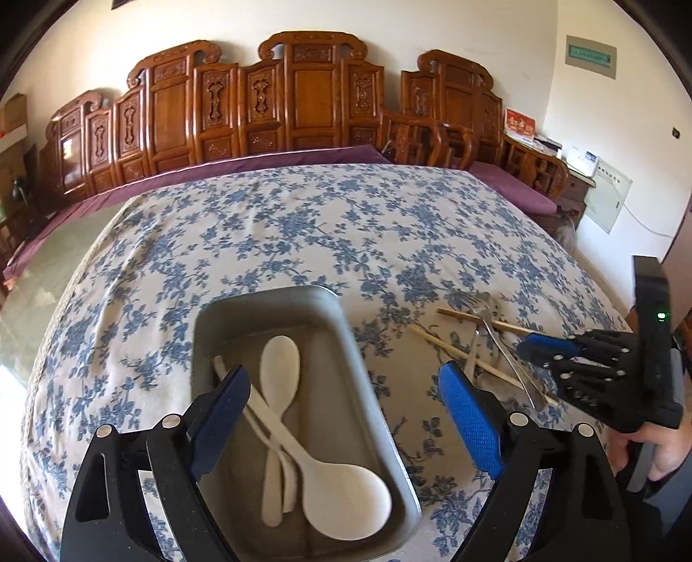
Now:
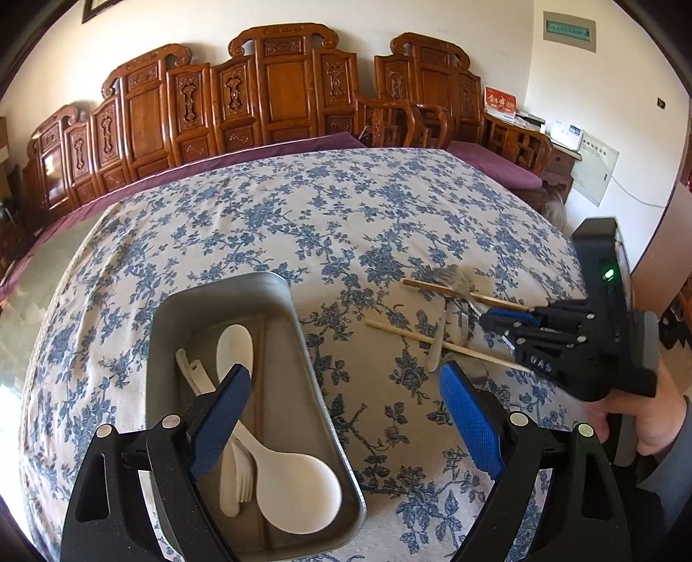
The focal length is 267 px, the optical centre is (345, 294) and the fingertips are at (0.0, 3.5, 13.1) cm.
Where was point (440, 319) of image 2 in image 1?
[472, 341]
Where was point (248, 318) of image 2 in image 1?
[291, 329]
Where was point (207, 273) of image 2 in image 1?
[242, 279]
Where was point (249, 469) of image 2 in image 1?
[295, 479]
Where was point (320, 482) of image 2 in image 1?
[369, 492]
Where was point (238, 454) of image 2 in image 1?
[285, 464]
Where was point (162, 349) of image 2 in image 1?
[202, 355]
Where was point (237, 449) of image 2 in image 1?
[284, 459]
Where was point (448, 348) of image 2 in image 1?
[479, 367]
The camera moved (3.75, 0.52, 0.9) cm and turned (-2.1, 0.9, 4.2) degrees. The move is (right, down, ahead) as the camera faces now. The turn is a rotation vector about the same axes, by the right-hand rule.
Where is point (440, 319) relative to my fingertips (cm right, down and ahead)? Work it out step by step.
Same point in image 1: (472, 341)
Lens distortion: too large to triangulate
Depth by eye ≈ 24.8 cm
Right of the camera ≈ 9.3 cm
Down from the camera ≈ 2.5 cm
Offset = (right, down, depth) - fingertips = (9.3, 2.5, 24.8) - (0.0, 3.5, 13.1) = (9.3, -1.0, 11.7) cm
Between the fingers? no
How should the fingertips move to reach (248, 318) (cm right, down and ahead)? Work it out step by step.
Same point in image 1: (291, 329)
Lens distortion: too large to triangulate
Depth by eye ≈ 24.1 cm
Right of the camera ≈ -9.2 cm
Down from the camera ≈ 2.3 cm
Offset = (right, down, depth) - fingertips = (-9.2, 2.3, 24.1) - (0.0, 3.5, 13.1) = (-9.2, -1.2, 11.0) cm
Between the fingers? no
